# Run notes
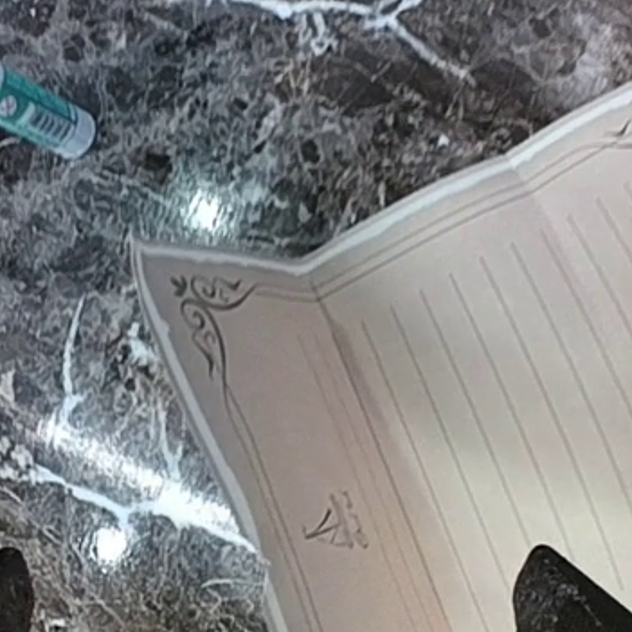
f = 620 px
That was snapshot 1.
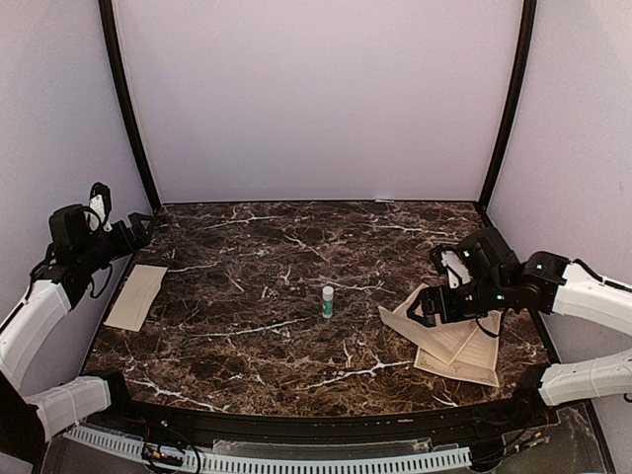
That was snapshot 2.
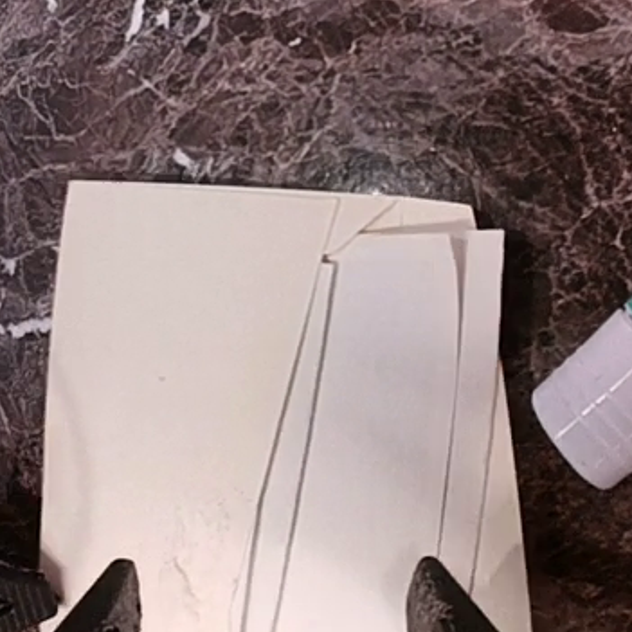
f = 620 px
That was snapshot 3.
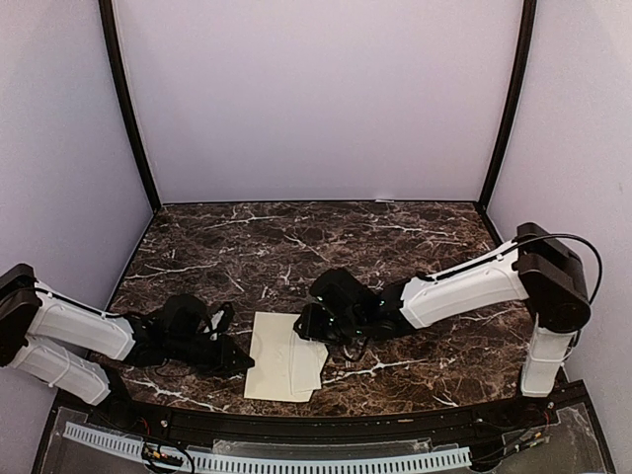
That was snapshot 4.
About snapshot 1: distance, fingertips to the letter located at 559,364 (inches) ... 5.7
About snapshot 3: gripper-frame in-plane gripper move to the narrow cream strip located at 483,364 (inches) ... right: 1.7; up: 0.8
